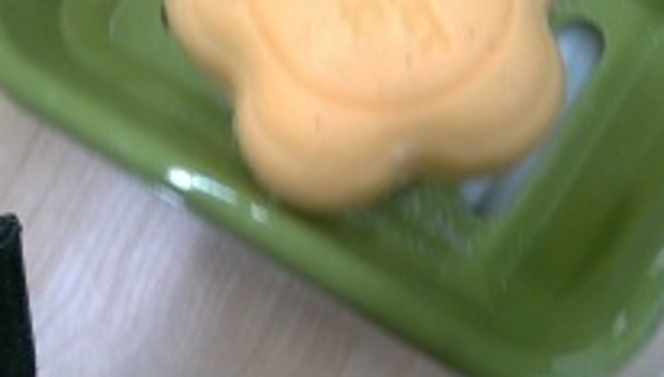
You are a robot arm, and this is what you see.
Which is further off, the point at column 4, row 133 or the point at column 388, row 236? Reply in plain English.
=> The point at column 4, row 133 is further away.
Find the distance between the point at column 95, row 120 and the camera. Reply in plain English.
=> About 10.8 cm from the camera.
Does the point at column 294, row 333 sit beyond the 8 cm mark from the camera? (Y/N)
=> Y
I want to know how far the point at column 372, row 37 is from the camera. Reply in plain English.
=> Estimated at 9.8 cm.
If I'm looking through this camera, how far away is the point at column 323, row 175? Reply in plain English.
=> I'd estimate 10.0 cm.
